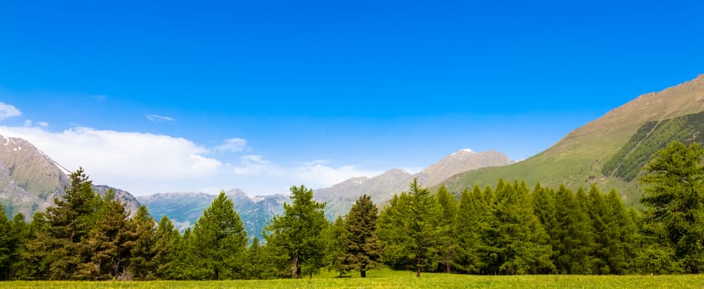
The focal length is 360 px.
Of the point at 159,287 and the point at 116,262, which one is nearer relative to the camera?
the point at 159,287

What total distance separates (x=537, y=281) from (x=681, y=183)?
22311mm

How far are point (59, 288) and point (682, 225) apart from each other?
4966 centimetres

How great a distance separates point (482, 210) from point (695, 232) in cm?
2623

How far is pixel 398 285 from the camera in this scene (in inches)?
969

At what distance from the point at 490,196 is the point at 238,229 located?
1674 inches

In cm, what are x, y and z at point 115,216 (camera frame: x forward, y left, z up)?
(4609, 2992, -914)

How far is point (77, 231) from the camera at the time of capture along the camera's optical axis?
4566 cm

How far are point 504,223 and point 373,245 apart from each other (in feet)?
59.8

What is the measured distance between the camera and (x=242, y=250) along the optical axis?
153ft

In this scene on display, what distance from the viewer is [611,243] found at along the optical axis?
55.9m

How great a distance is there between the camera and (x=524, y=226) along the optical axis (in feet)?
153

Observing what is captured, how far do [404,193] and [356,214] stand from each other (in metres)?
8.82

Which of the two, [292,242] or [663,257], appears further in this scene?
[292,242]

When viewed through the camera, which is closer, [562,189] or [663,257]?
[663,257]

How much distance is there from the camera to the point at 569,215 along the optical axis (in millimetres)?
56312

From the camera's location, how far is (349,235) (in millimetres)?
55250

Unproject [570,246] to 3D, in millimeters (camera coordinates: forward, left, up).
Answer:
(55188, -33076, -15444)

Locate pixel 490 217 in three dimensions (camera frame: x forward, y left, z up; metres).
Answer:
(48.28, -18.32, -9.68)

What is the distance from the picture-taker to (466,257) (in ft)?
194

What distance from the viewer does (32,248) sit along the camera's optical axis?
44344mm

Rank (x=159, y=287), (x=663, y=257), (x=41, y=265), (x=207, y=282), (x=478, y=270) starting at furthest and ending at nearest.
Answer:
(x=478, y=270)
(x=41, y=265)
(x=663, y=257)
(x=207, y=282)
(x=159, y=287)

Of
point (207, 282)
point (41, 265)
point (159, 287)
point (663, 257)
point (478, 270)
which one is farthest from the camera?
point (478, 270)
